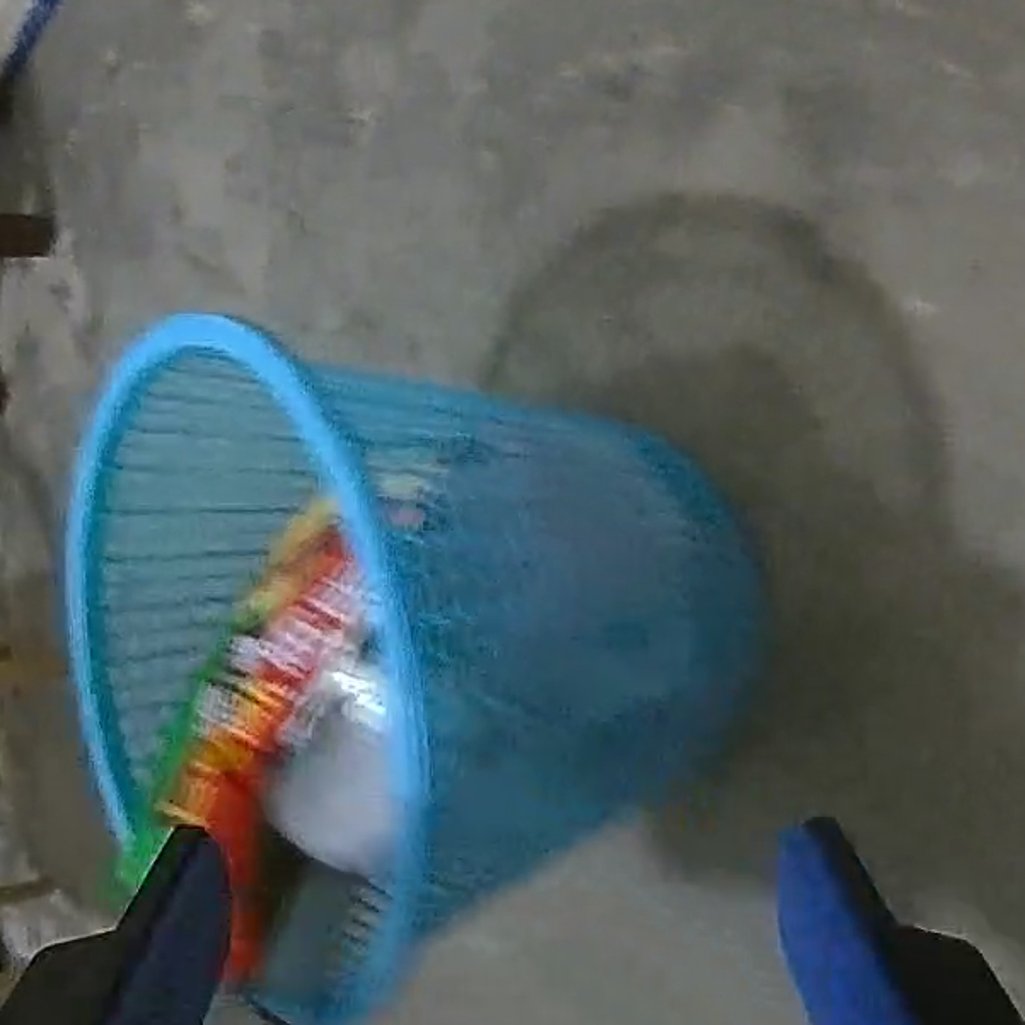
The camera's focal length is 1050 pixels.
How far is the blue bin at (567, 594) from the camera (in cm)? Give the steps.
Real span ≈ 21.9 cm
Opposite edges: (162, 325), (556, 852)
Span in the image = √((556 - 162)² + (852 - 325)²) = 658 px
Distance from the camera = focal length · real span / span in the image = 1050 · 21.9 / 658 = 34.9 cm
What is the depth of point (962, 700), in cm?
35.1
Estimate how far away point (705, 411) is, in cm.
42.3
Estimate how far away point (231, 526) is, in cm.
45.4
